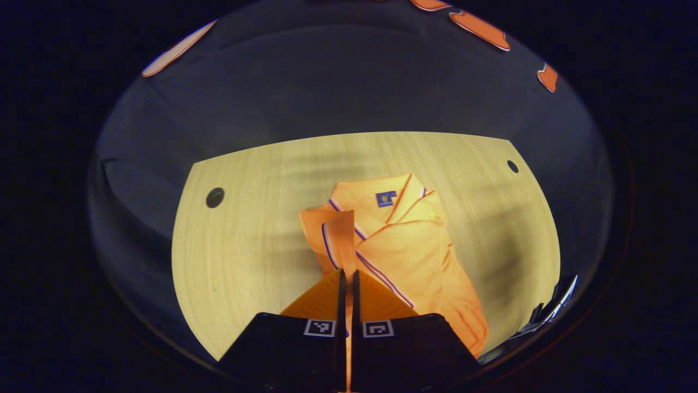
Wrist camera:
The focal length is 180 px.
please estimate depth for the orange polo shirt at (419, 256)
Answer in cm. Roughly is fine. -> About 26 cm
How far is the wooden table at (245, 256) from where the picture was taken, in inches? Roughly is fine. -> About 11 in
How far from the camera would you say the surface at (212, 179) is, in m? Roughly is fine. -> About 0.37 m
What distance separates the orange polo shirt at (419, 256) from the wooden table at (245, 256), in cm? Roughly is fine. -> About 31 cm
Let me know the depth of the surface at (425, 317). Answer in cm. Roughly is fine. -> About 6 cm
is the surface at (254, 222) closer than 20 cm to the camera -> Nope
